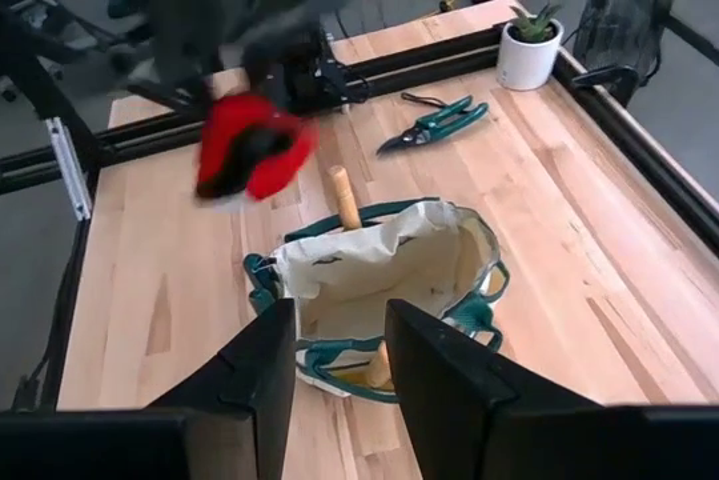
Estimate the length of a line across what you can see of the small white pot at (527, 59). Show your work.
Physical span ≈ 7.7 cm
Opposite edges: (499, 48), (556, 58)
Apparent span = √((556 − 499)² + (58 − 48)²) = 58 px
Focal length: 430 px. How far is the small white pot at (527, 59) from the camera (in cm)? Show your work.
Distance from the camera = focal length × physical span ÷ apparent span = 430 × 7.7 ÷ 58 = 57.1 cm
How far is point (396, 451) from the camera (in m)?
0.394
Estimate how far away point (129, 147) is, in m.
0.713
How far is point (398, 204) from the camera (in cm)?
41.8
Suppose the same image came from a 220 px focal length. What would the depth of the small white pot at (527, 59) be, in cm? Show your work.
Distance from the camera = focal length × physical span ÷ apparent span = 220 × 7.7 ÷ 58 = 29.2 cm
